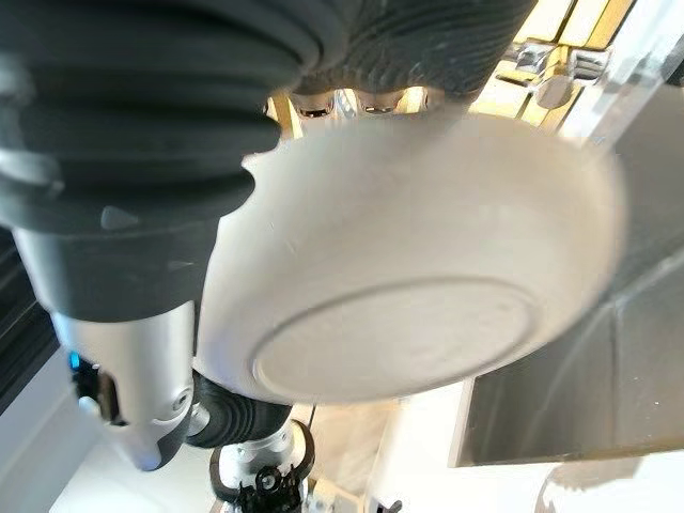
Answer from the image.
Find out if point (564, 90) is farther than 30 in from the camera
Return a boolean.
false
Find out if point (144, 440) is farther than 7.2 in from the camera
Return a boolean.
false
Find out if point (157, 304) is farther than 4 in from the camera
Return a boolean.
false
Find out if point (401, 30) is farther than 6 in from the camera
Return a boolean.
false
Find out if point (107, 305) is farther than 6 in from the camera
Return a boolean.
false
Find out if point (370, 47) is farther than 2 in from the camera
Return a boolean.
true
